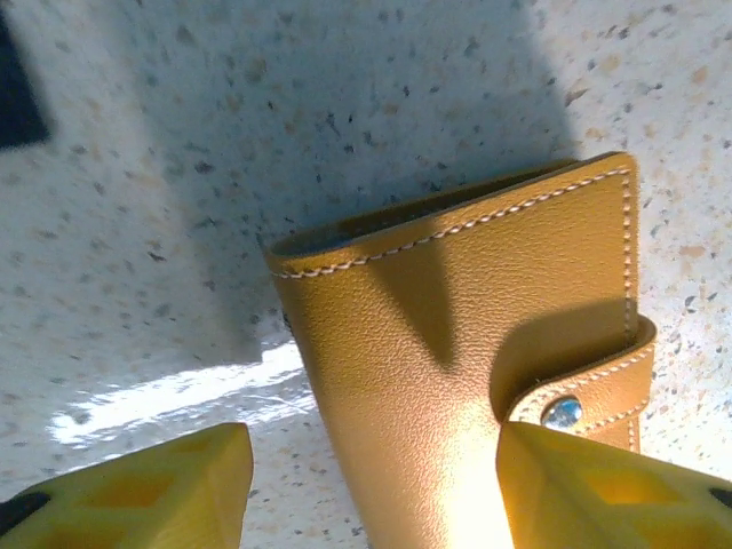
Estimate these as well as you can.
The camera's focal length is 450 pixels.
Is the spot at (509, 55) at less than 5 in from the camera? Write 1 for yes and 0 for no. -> 1
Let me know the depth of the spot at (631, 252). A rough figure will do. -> Estimated at 4 in.
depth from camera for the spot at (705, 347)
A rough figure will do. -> 5 in or so.
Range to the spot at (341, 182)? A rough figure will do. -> Looks like 4 in.
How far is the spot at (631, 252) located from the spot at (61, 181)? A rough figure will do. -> It's about 5 in.
